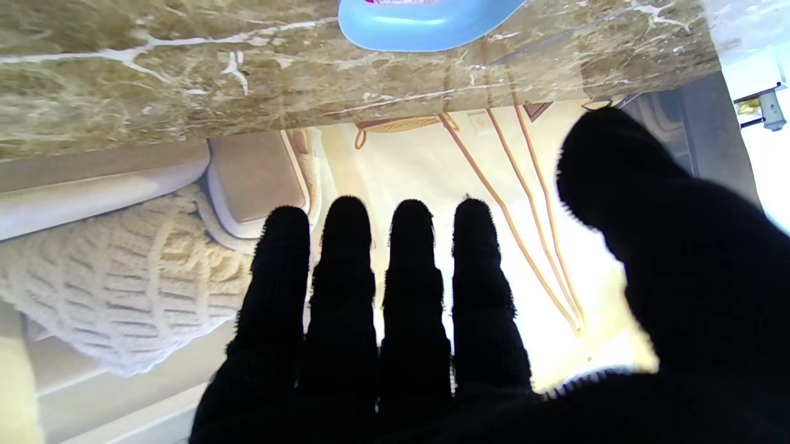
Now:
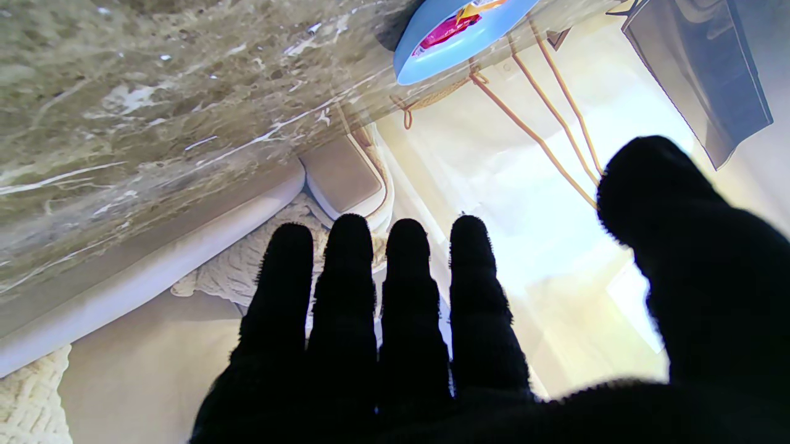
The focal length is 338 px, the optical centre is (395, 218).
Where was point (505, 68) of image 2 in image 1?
[478, 121]
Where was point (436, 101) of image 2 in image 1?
[398, 131]
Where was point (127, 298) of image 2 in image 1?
out of view
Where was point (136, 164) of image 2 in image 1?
out of view
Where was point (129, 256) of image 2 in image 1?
out of view
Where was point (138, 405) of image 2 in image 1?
out of view
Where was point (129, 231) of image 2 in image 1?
out of view
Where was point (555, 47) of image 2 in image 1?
[532, 118]
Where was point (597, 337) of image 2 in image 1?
out of view
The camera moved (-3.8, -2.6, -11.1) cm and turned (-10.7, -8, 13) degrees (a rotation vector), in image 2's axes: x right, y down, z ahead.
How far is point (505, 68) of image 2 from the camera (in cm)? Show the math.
Same point in image 1: (478, 121)
Lens distortion: small
Without the rotation = (478, 121) rotated by (10.7, 8, -13) degrees = (504, 18)
Disparity in y = 18 − 68 = -50 px
Pixels from centre = 18 − 218 = -200 px
Depth = (focal length × move down − pixels from centre × move ahead) ÷ disparity = (338 × (-2.6) − (-200) × (-11.1)) ÷ (-50) = (-878.8 − 2220) ÷ (-50) = -3098.8 ÷ (-50) = 62.0 cm
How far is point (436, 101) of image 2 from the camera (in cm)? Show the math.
Same point in image 1: (398, 131)
Lens distortion: small
Without the rotation = (398, 131) rotated by (10.7, 8, -13) degrees = (418, 55)
Disparity in y = 55 − 101 = -46 px
Pixels from centre = 55 − 218 = -163 px
Depth = (focal length × move down − pixels from centre × move ahead) ÷ disparity = (338 × (-2.6) − (-163) × (-11.1)) ÷ (-46) = (-878.8 − 1809.3) ÷ (-46) = -2688.1 ÷ (-46) = 58.4 cm
